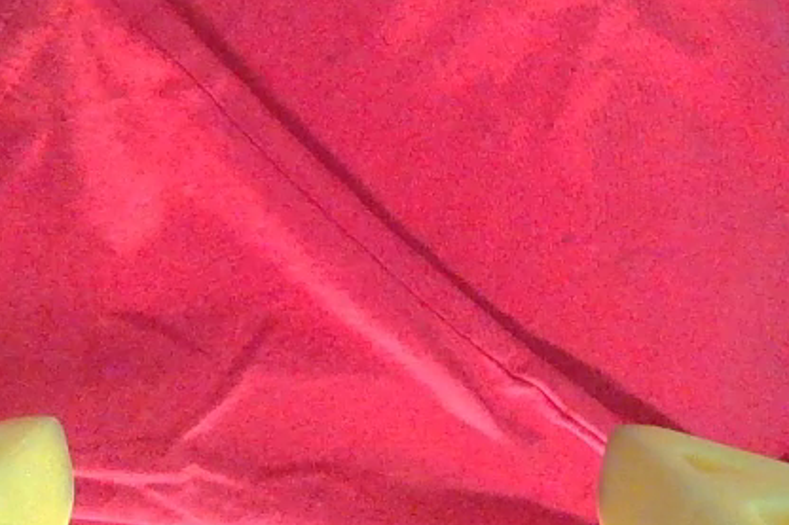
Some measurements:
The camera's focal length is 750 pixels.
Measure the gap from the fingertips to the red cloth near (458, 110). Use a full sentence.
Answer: The Euclidean distance from the gripper fingertips to the red cloth near (458, 110) is 13.2 centimetres.
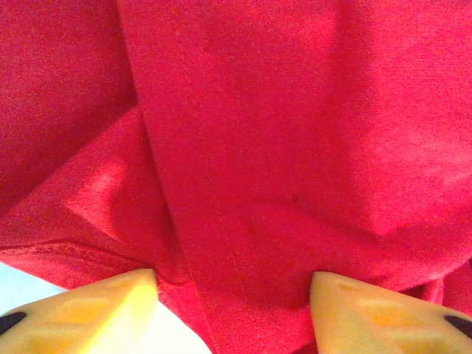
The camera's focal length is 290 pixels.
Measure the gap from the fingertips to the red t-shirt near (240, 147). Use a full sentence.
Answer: The Euclidean distance from the gripper fingertips to the red t-shirt is 4.5 centimetres.
